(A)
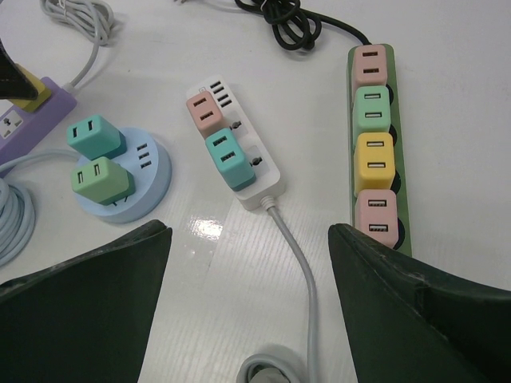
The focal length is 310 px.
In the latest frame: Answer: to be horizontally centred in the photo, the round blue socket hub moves right.
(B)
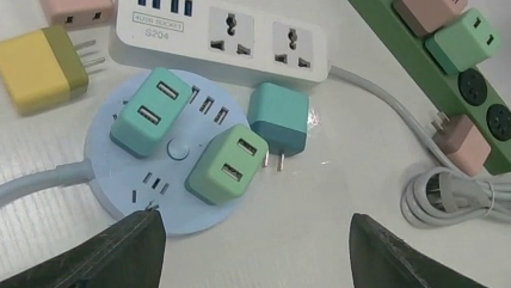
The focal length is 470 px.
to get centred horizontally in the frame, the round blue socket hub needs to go right.
